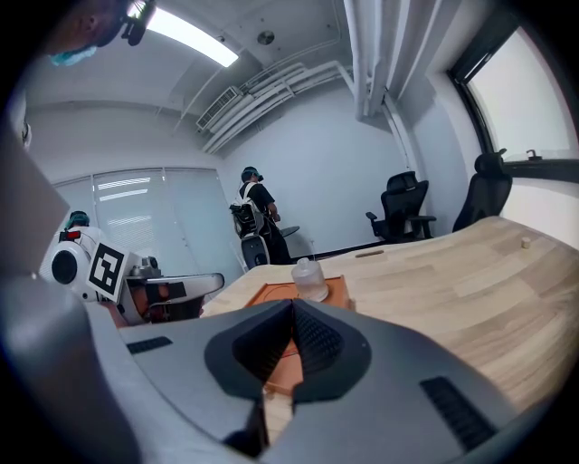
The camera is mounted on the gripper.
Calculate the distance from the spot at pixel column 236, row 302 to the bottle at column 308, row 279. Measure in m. Approx. 0.39 meters.
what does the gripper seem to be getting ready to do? pick up the clear bottle
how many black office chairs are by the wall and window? two chairs
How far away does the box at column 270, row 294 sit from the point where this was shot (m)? Approx. 0.36 meters.
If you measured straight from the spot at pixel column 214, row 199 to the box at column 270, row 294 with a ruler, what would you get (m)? Approx. 2.53 meters.
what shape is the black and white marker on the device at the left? the marker is square.
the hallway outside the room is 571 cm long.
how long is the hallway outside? 571 cm
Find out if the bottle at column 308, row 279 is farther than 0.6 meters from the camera No.
